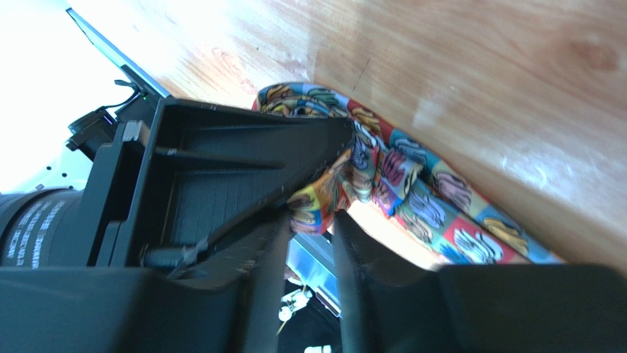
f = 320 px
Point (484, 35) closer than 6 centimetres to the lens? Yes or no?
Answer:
No
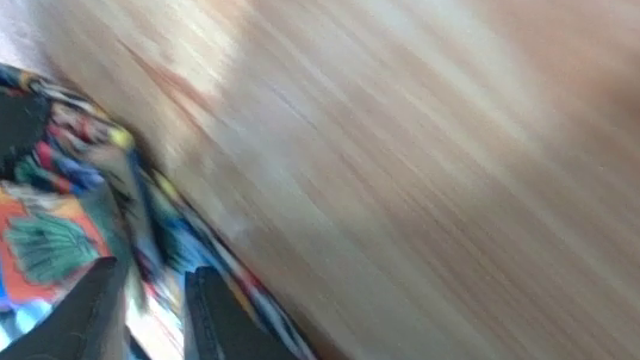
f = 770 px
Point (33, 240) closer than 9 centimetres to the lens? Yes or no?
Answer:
No
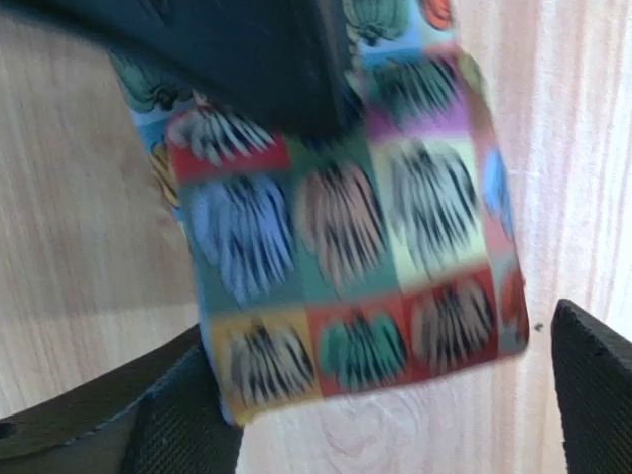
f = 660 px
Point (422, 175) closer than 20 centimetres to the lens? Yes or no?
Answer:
Yes
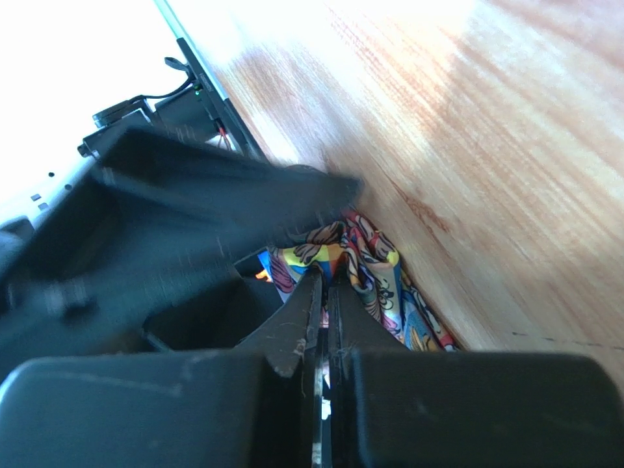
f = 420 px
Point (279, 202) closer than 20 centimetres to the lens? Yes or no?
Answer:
Yes
